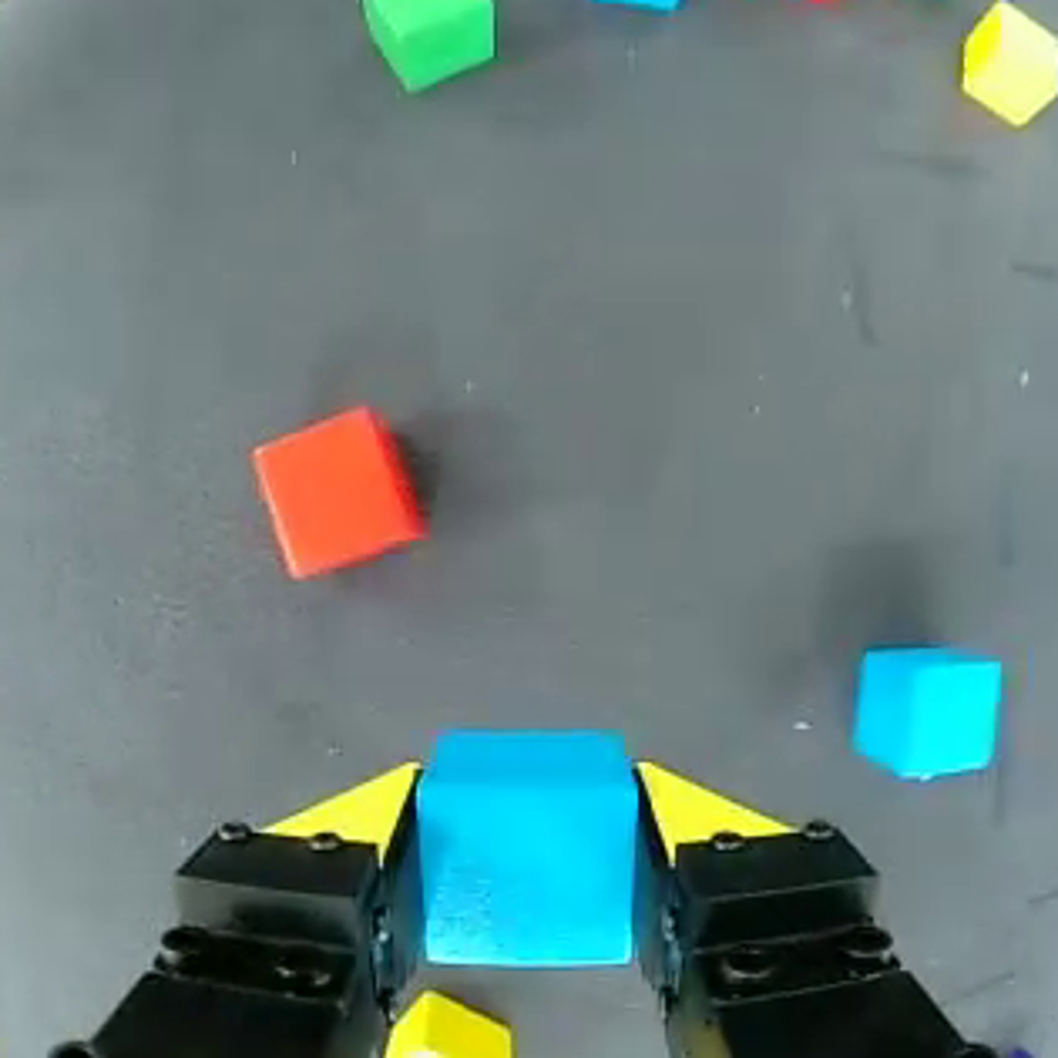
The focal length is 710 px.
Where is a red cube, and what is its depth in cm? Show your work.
Pixel: (334, 481)
Edge pixels: (313, 427), (362, 559)
Span in the image = √((362 - 313)² + (559 - 427)²) = 141 px
Actual span ≈ 3.1 cm
Depth = focal length × actual span / span in the image = 710 × 3.1 / 141 = 15.6 cm
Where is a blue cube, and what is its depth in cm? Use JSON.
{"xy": [525, 811], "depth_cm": 8.7}
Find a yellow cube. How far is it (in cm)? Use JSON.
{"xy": [1012, 55], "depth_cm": 17.4}
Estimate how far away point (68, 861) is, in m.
0.17
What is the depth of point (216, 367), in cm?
17.8
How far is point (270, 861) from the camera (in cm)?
7.1
